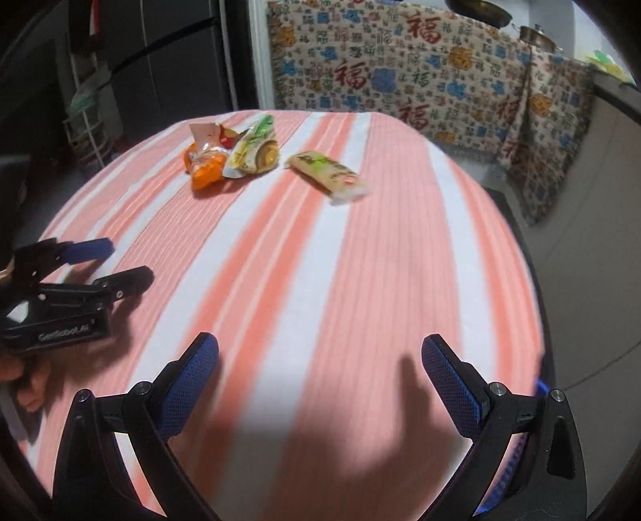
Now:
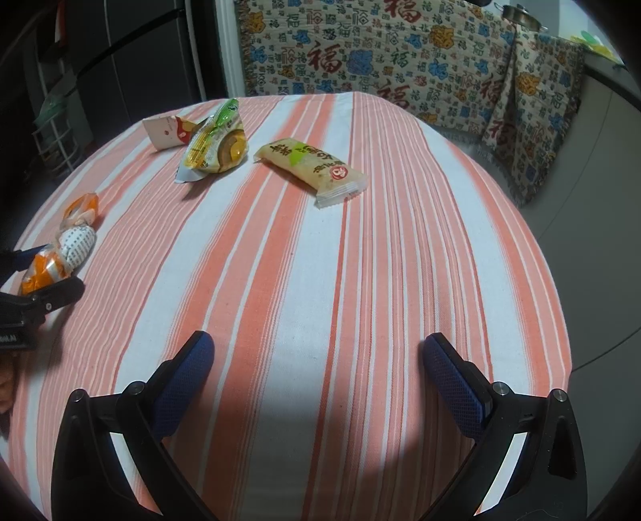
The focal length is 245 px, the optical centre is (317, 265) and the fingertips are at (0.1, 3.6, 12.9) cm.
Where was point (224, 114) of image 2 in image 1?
[262, 127]
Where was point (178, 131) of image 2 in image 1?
[220, 136]
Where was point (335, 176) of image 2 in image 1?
[347, 182]
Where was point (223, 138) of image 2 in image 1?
[260, 146]
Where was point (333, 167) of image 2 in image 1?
[346, 175]
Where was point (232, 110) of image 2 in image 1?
[269, 124]
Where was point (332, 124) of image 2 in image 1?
[351, 140]
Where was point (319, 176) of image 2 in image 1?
[334, 182]
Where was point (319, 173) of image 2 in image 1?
[334, 179]
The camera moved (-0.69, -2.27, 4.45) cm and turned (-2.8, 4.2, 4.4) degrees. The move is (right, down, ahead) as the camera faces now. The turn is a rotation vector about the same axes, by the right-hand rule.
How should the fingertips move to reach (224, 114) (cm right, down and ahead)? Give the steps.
Match in image 1: (262, 127)
Lens distortion: too large to triangulate
Estimated depth ≈ 16.4 cm
Right of the camera ≈ -7.6 cm
Down from the camera ≈ -12.4 cm
From the fingertips = (right, down, depth) − fingertips = (-7.6, -12.4, 16.4) − (0.1, 3.6, 12.9) = (-7.7, -16.0, 3.5) cm
If I closed now, would that point be between the fingertips? no
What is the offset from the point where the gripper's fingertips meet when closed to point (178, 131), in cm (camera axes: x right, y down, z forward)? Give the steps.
Match in image 1: (220, 136)
Lens distortion: too large to triangulate
Estimated depth ≈ 20.9 cm
Right of the camera ≈ -15.4 cm
Down from the camera ≈ -14.7 cm
From the fingertips = (right, down, depth) − fingertips = (-15.4, -14.7, 20.9) − (0.1, 3.6, 12.9) = (-15.5, -18.3, 8.0) cm
If I closed now, would that point be between the fingertips? no
